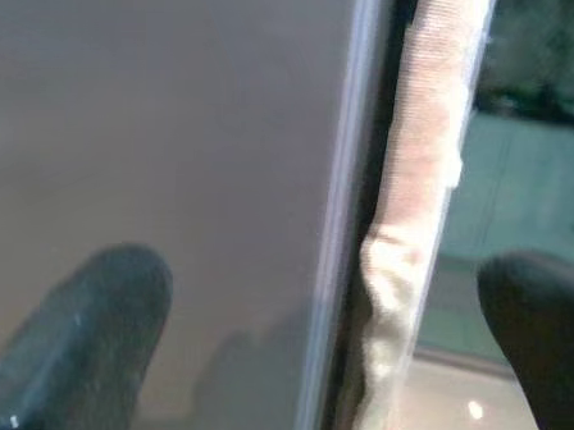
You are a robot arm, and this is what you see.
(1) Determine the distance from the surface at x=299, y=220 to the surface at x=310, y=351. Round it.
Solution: Approx. 7 centimeters.
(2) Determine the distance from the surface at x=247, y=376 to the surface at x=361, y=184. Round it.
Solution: Approx. 13 centimeters.
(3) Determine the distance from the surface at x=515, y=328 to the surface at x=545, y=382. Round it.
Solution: Approx. 1 centimeter.
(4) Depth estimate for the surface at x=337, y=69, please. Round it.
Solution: Approx. 23 centimeters.
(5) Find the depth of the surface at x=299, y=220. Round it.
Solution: Approx. 26 centimeters.
